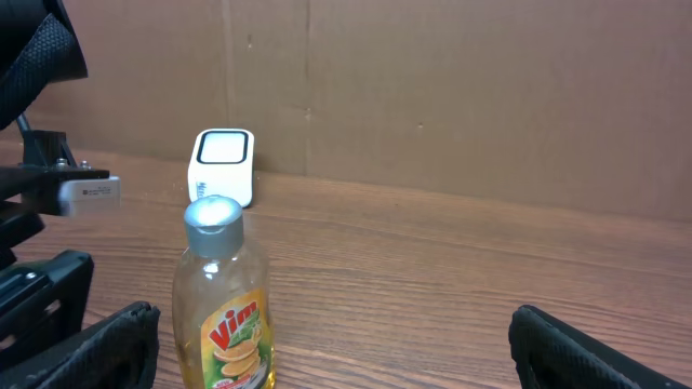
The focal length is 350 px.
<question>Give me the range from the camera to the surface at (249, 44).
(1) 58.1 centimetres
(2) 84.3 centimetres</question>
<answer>1</answer>
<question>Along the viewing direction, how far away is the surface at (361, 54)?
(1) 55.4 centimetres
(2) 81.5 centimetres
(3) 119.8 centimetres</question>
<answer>1</answer>
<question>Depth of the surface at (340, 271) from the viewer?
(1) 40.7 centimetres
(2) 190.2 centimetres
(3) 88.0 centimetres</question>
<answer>1</answer>
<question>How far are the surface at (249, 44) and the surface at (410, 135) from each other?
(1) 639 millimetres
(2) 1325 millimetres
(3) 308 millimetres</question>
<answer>3</answer>
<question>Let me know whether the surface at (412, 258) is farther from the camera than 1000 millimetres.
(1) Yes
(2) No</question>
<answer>2</answer>
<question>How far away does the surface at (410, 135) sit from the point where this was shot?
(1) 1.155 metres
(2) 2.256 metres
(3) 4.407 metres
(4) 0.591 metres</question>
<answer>4</answer>
